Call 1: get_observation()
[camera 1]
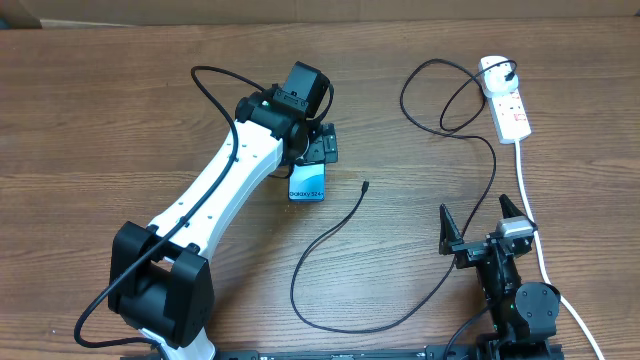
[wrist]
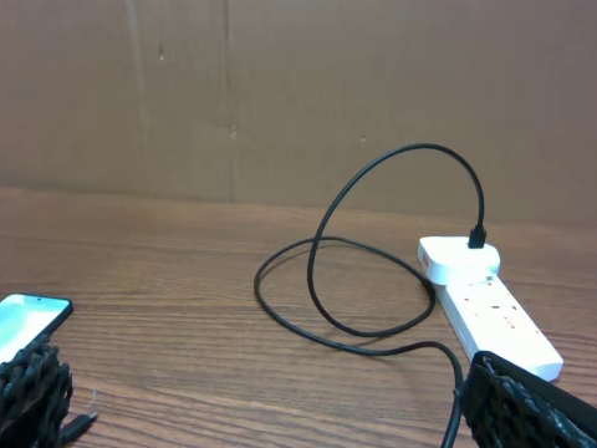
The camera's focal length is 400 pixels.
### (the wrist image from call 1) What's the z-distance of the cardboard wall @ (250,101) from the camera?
582 mm

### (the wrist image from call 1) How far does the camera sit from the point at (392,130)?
578 mm

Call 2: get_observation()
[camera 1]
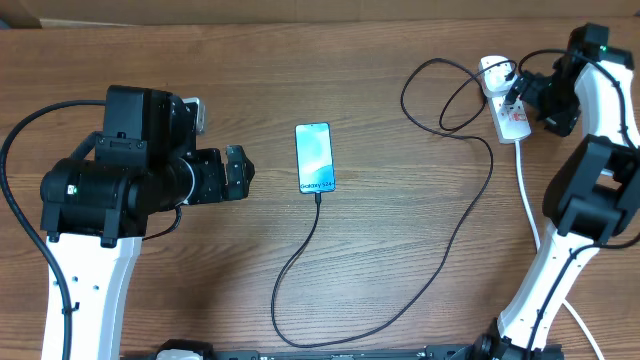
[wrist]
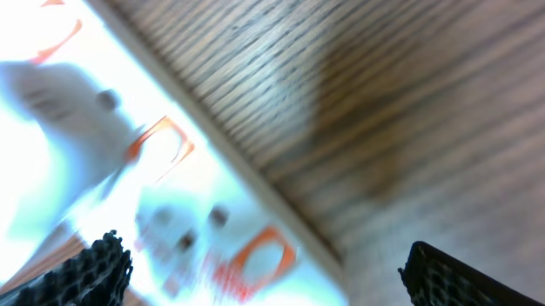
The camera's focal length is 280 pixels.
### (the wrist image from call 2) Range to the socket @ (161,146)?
98 mm

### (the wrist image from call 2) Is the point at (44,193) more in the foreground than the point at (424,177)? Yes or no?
yes

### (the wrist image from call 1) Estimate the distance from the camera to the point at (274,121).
590 mm

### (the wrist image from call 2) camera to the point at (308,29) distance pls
102 mm

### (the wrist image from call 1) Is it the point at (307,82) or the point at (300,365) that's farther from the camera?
the point at (307,82)

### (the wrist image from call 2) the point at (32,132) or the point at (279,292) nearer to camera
the point at (32,132)

